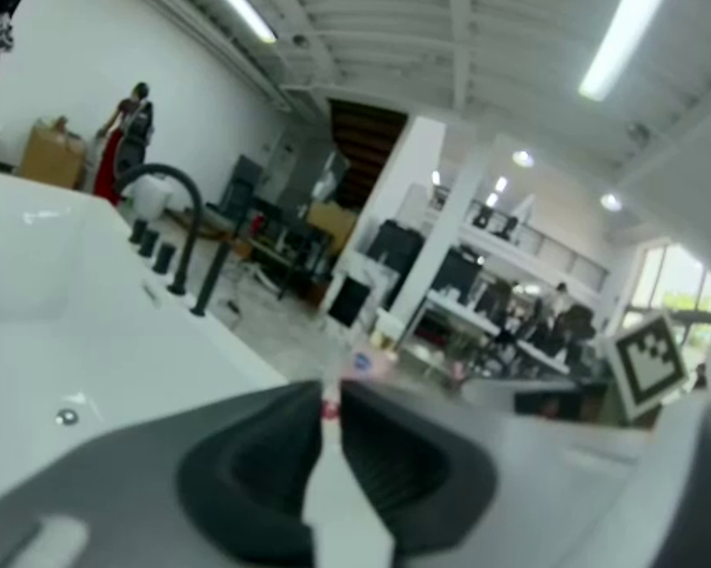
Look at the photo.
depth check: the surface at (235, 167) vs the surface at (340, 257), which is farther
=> surface at (235, 167)
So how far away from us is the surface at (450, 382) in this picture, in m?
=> 2.58
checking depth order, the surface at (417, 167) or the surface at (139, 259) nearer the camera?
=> surface at (139, 259)
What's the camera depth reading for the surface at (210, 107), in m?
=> 2.75
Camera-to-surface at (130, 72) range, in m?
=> 1.59
